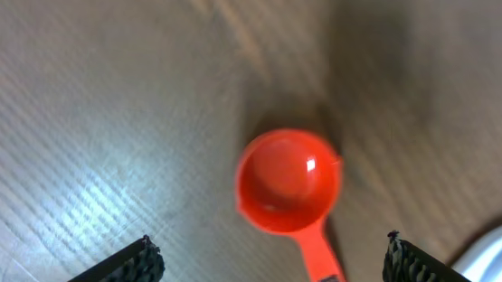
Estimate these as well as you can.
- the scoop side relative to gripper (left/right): right
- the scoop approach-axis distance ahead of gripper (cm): 10
